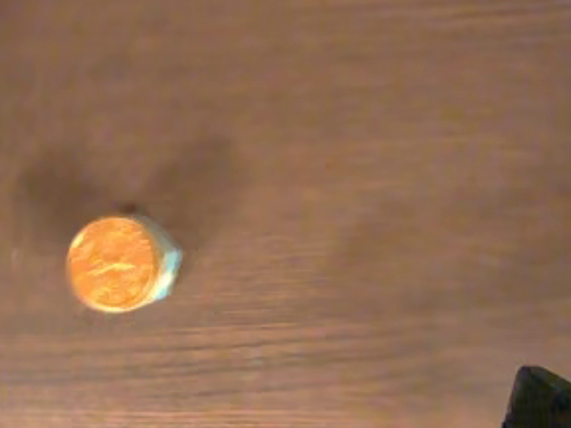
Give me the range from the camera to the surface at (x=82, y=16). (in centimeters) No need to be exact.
32 centimeters
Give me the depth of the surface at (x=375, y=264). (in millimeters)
310 millimeters
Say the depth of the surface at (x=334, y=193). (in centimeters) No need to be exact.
31 centimeters
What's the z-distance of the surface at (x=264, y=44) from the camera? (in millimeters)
320 millimeters
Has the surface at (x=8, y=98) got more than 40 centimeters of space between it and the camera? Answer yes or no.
No
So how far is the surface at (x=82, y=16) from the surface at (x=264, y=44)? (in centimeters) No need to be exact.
10 centimeters
